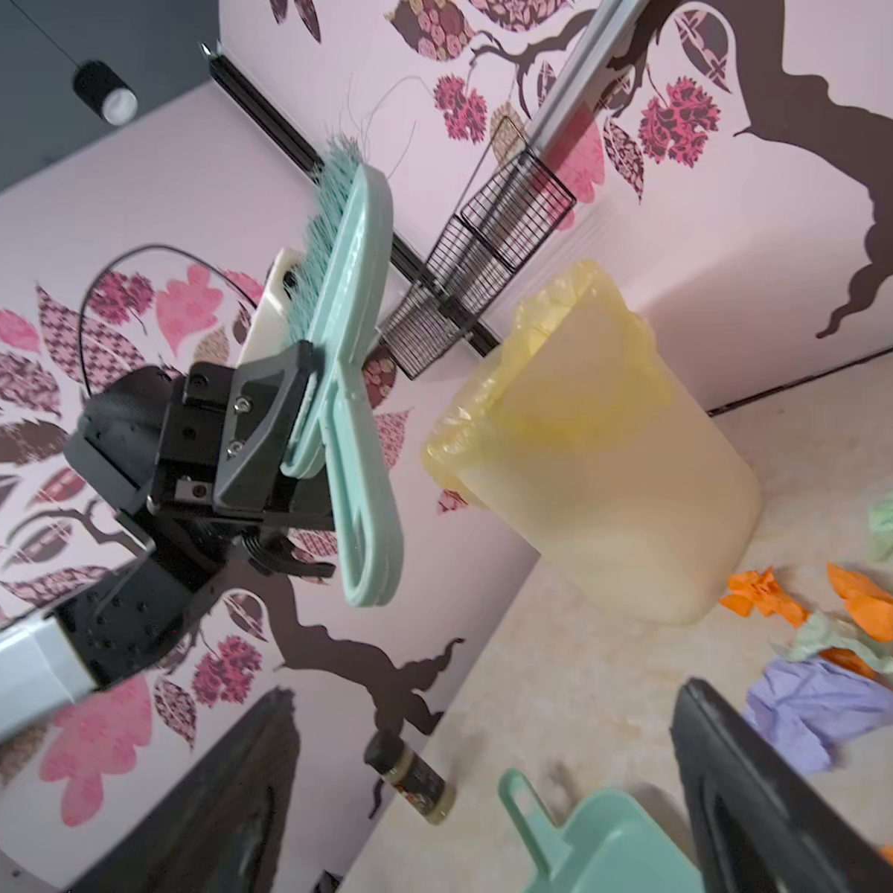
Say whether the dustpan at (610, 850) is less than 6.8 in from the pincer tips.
no
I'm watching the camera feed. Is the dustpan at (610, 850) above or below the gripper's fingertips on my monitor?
below
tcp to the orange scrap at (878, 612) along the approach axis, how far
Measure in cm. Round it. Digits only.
16
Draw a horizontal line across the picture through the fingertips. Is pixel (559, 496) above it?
yes
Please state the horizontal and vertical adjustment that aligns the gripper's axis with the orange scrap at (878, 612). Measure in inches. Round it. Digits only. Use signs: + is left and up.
(-10, -6)
